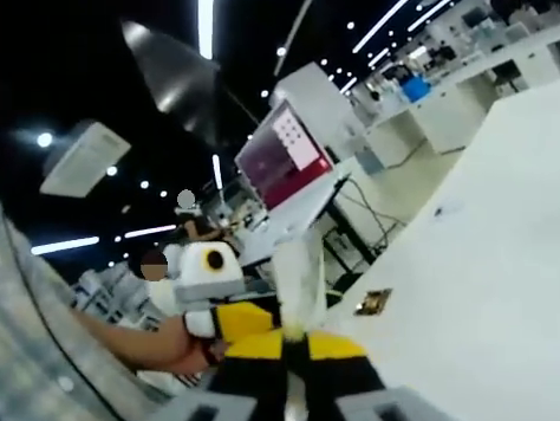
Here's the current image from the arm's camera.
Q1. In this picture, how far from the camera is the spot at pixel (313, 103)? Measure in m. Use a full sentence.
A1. The spot at pixel (313, 103) sits 4.32 meters from the camera.

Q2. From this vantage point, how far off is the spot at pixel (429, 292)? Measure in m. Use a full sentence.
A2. The distance from the camera to the spot at pixel (429, 292) is 0.32 meters.

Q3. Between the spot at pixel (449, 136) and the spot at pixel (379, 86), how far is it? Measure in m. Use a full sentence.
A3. Measured point to point, the spot at pixel (379, 86) and the spot at pixel (449, 136) are 2.85 meters apart.

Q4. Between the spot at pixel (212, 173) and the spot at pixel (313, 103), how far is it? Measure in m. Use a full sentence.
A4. distance from the spot at pixel (313, 103) to the spot at pixel (212, 173) is roughly 2.47 meters

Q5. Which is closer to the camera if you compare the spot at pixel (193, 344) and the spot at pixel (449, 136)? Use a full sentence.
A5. Between the spot at pixel (449, 136) and the spot at pixel (193, 344), the nearer to the camera turns out to be the spot at pixel (193, 344).

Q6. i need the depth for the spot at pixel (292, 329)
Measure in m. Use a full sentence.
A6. The spot at pixel (292, 329) appears at a camera distance of 0.11 meters.

